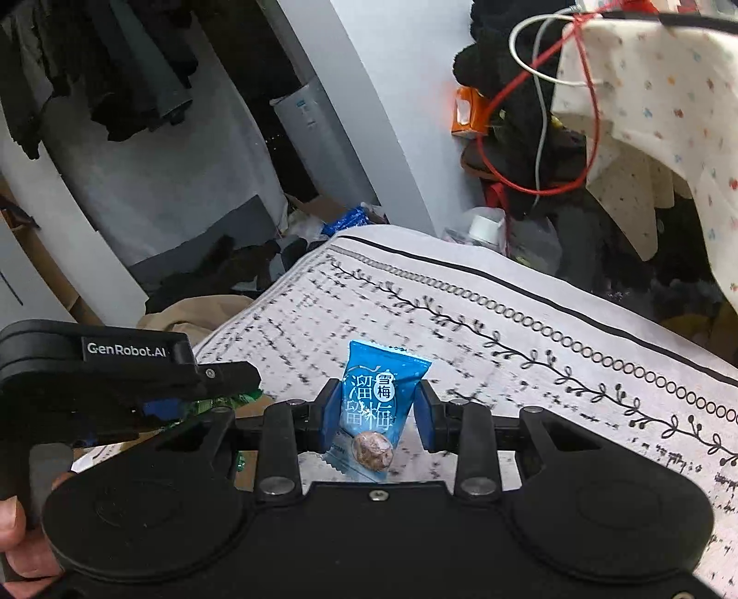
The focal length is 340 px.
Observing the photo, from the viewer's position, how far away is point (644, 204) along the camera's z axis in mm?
470

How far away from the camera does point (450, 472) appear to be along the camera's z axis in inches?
9.26

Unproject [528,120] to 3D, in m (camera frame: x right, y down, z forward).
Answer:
(0.283, -0.346, 0.543)

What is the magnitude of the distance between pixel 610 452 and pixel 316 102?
1394 millimetres

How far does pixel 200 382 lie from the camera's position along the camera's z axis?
0.128 meters

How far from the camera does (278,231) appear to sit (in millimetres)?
1911

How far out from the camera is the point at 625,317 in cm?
25.6

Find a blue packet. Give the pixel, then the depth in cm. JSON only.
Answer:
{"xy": [378, 397], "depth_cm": 13.1}

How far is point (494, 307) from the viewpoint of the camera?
32.5 centimetres

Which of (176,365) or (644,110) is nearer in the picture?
(176,365)

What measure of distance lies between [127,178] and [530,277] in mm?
1951

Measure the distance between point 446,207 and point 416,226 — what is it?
0.381 feet

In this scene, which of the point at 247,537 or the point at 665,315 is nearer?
the point at 247,537

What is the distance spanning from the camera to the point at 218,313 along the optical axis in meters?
0.907

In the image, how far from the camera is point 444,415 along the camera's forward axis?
0.314 ft

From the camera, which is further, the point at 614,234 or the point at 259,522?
the point at 614,234

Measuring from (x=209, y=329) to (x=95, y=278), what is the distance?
119.8cm

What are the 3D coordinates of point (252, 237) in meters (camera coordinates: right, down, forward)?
(-0.718, -0.364, 1.830)
